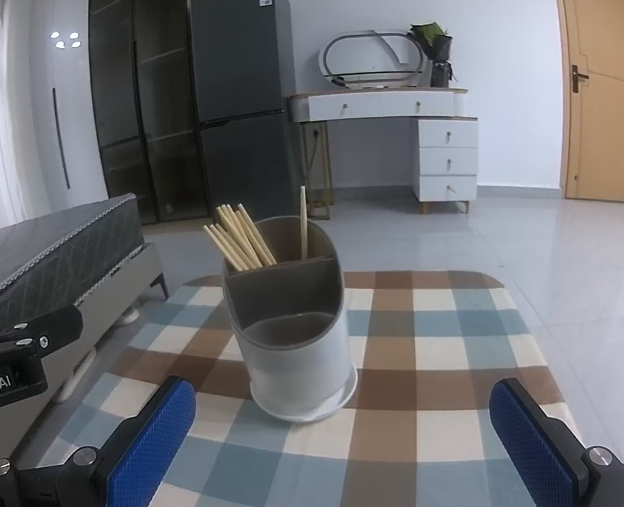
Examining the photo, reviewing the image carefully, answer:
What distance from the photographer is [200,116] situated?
5.891ft

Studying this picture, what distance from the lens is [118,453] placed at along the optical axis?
67 millimetres

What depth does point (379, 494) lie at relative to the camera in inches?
9.63

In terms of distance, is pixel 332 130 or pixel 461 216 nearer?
pixel 461 216

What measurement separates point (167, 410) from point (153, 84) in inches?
88.69

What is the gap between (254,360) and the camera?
30.3cm

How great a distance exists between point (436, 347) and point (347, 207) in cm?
187.0

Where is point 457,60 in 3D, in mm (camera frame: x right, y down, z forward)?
(927, -1305, 1951)

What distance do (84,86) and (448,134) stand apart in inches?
93.45

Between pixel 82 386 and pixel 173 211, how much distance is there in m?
1.457

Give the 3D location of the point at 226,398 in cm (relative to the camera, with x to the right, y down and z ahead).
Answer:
(-10.1, 16.4, 37.5)

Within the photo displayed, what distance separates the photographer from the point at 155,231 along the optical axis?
2164 mm

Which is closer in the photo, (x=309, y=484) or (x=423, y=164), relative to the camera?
(x=309, y=484)

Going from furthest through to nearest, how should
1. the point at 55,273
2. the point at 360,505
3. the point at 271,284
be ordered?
the point at 55,273 > the point at 271,284 > the point at 360,505

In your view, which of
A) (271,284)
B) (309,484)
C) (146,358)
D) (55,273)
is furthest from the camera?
(55,273)

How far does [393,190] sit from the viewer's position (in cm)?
237.7

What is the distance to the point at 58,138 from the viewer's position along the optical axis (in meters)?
2.028

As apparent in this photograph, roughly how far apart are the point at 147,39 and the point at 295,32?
3.143 feet

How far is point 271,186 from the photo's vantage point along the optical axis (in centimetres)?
193.2

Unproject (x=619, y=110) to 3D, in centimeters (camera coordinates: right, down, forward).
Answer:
(235.3, -119.5, 181.2)

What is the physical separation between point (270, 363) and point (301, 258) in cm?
11.5

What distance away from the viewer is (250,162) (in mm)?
1877

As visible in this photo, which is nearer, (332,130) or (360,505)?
(360,505)
